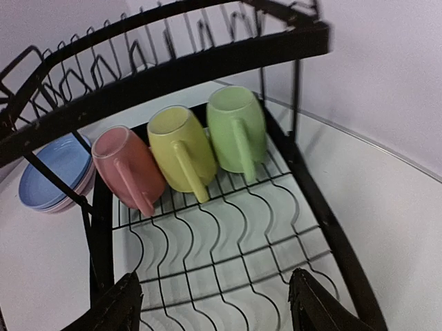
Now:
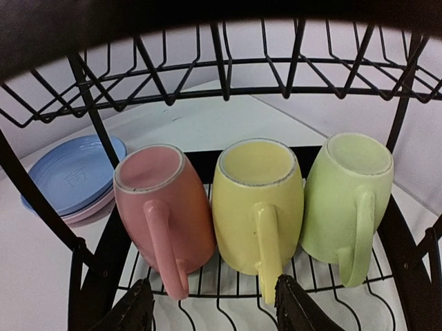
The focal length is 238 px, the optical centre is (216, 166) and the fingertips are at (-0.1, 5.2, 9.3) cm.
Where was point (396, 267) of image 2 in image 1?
[289, 165]
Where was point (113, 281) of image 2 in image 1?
[108, 224]
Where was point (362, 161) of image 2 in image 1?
[232, 103]
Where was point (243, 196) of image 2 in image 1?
[162, 142]
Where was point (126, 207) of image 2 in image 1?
[104, 168]
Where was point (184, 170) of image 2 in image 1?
[130, 137]
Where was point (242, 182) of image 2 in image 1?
[161, 133]
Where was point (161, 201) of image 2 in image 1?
[122, 157]
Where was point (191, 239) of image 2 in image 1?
[146, 179]
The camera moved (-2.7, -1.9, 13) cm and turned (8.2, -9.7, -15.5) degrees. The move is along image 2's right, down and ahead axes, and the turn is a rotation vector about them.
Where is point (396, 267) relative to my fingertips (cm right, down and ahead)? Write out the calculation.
Match in image 1: (289, 165)
Lens distortion: too large to triangulate
Depth by eye: about 16.8 cm
Right of the camera: about 17.4 cm
Down from the camera: about 9.7 cm
Offset = (right, down, depth) - fingertips = (17.4, 9.7, 16.8) - (-0.1, 5.2, 9.3) = (17.5, 4.5, 7.5) cm
Would the fingertips close on that exact spot? no
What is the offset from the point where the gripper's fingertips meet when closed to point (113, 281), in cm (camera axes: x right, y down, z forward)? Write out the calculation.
Match in image 1: (108, 224)
Lens distortion: too large to triangulate
Depth by eye: about 19.2 cm
Right of the camera: about -9.7 cm
Down from the camera: about 10.9 cm
Offset = (right, down, depth) - fingertips = (-9.7, 10.9, 19.2) - (-0.1, 5.2, 9.3) = (-9.6, 5.7, 9.9) cm
Would the fingertips close on that exact spot? no
